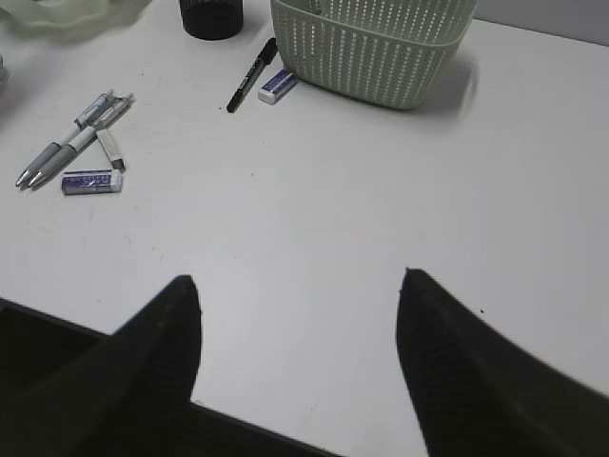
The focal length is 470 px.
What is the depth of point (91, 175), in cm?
42.5
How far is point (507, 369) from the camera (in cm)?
7.6
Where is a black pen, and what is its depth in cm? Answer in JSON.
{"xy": [265, 57], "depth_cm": 55.7}
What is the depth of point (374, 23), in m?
0.584
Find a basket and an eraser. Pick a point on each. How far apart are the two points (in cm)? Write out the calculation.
Basket: at (377, 51), depth ≈ 45.9 cm
Eraser: at (96, 181), depth ≈ 42.2 cm
Gap in the image plane ≈ 28.8 cm
Depth gap = 45.9 - 42.2 = 3.7 cm
Straight-line distance = √(gap in the image plane² + depth gap²) = √(28.8² + 3.7²) = 29.0 cm
